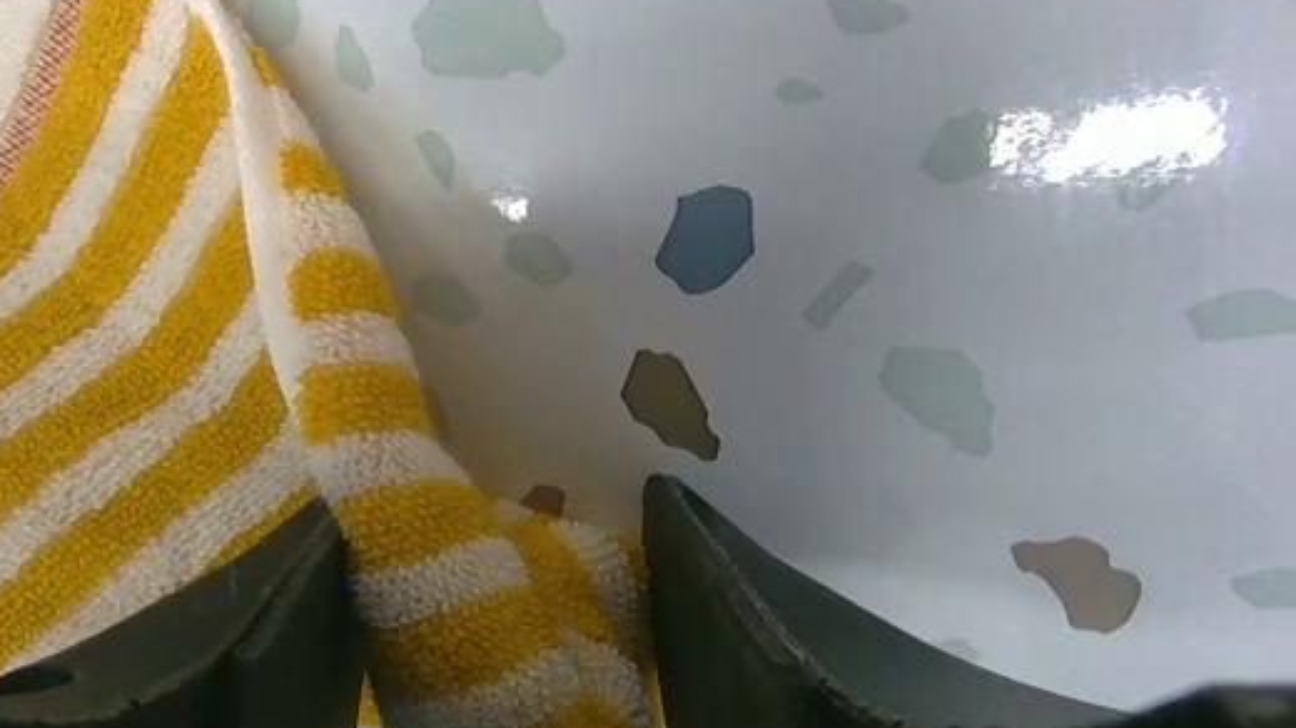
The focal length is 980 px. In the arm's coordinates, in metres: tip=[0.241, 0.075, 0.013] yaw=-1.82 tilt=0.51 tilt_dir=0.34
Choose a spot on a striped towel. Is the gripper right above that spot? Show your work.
Striped towel: at (53, 317)
Going straight down, the gripper lands at: (509, 499)
Offset right in the image ≈ -0.070 m
Offset up in the image ≈ 0.025 m
Image right, in the arm's axes = (cos(yaw), sin(yaw)) = (cos(-1.82), sin(-1.82)) = (-0.247, -0.969)
Image up, in the arm's axes = (-sin(yaw), cos(yaw)) = (0.969, -0.247)
Move = offset right × image right + offset up × image up = -0.070 × (-0.247, -0.969) + 0.025 × (0.969, -0.247) = (0.042, 0.062) m
Target = tip + move = (0.241, 0.075) + (0.042, 0.062) = (0.283, 0.137) m
Length of the move = √(0.042² + 0.062²) = 0.075 m
Lined up (within 0.02 m)? 0.075 ≥ 0.02, so no
